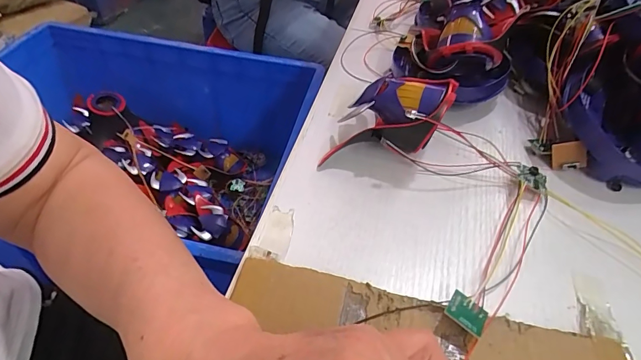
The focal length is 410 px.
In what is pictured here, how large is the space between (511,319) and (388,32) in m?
0.34

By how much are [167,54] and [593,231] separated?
0.71 metres

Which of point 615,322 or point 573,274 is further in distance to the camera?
point 573,274

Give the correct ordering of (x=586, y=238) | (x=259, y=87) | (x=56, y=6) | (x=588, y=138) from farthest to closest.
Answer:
(x=56, y=6) → (x=259, y=87) → (x=588, y=138) → (x=586, y=238)

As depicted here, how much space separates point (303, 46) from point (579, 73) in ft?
1.87

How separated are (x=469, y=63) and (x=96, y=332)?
42.4 centimetres

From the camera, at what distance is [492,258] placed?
274 mm

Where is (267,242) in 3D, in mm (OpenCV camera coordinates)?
(-36, 42, 273)

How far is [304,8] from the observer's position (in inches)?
35.30

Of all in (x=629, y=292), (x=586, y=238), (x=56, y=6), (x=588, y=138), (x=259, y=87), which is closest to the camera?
(x=629, y=292)

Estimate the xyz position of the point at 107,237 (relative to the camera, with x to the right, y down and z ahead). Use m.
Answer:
(-0.118, 0.032, 0.226)

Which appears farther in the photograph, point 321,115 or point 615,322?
point 321,115

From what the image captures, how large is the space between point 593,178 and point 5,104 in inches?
16.06

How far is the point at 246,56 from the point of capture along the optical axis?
2.360 feet

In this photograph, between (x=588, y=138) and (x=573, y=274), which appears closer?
(x=573, y=274)

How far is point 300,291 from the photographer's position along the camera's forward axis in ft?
0.82

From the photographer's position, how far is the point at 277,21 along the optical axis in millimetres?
841

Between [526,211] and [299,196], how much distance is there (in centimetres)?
16.9

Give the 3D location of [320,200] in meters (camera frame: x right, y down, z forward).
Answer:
(0.000, 0.015, 0.302)

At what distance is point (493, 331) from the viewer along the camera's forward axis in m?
0.23

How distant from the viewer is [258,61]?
28.27 inches

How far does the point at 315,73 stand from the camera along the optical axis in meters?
0.70

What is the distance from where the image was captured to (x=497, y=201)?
0.31 meters
